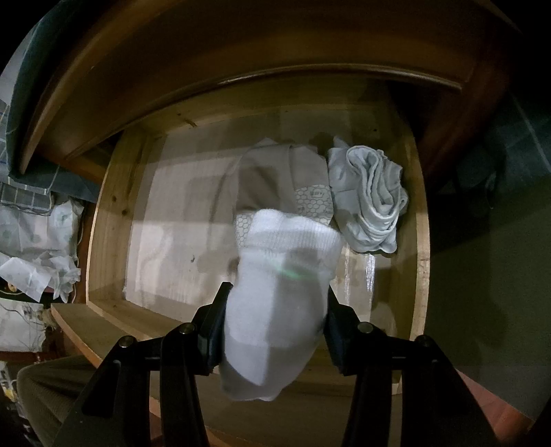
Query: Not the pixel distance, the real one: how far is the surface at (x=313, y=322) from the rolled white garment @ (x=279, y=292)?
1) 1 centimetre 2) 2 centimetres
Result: 2
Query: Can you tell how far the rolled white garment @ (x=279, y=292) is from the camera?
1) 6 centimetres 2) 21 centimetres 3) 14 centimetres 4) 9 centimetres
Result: 4
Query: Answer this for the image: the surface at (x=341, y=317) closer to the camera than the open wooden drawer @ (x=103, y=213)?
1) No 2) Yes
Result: 2
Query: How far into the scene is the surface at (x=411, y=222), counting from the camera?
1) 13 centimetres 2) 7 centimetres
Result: 1
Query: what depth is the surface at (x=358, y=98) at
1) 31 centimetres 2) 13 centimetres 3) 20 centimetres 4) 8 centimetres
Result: 3
